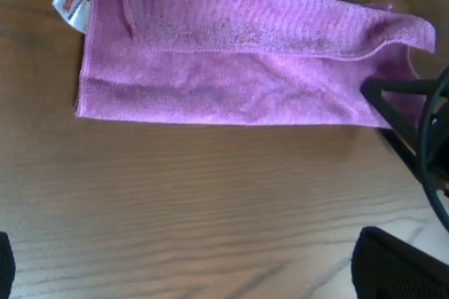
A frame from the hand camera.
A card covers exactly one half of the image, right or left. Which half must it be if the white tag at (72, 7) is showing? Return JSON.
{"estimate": "right"}
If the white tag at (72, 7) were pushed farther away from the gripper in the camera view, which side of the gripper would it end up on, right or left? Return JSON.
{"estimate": "left"}
